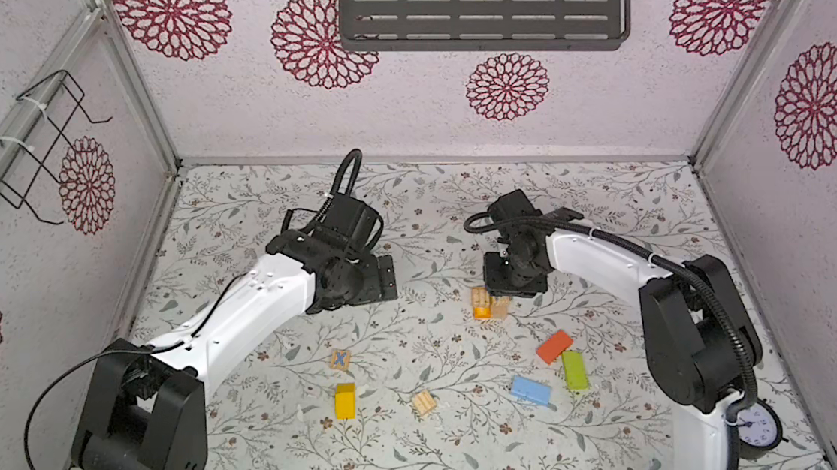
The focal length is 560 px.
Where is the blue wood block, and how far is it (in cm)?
(523, 388), 90.2 cm
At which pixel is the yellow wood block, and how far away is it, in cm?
(345, 396), 88.4 cm
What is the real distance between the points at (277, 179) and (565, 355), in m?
0.685
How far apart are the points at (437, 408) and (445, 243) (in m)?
0.330
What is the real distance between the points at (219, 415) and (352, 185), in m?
0.429
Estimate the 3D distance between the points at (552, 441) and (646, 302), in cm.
40.1
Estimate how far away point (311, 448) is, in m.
0.850
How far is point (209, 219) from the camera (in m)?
1.140
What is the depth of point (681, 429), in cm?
60.5
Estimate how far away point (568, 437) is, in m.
0.864
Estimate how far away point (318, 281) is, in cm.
61.3
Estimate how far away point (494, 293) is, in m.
0.915
